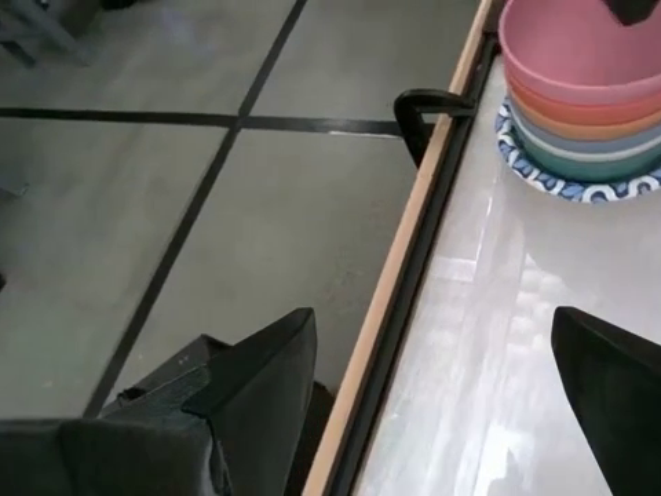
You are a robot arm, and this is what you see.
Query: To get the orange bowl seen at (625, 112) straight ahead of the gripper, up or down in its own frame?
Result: Up.
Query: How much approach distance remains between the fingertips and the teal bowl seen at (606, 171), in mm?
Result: Approx. 271 mm.
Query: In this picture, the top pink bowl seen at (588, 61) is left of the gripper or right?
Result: Right.
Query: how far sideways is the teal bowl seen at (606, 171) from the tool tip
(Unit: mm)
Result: Right by 166 mm.
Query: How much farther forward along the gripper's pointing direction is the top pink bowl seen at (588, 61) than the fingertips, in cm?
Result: Approx. 27.4 cm.
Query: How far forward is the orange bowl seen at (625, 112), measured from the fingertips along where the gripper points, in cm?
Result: Approx. 22.7 cm.
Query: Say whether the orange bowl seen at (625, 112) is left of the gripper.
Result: No.
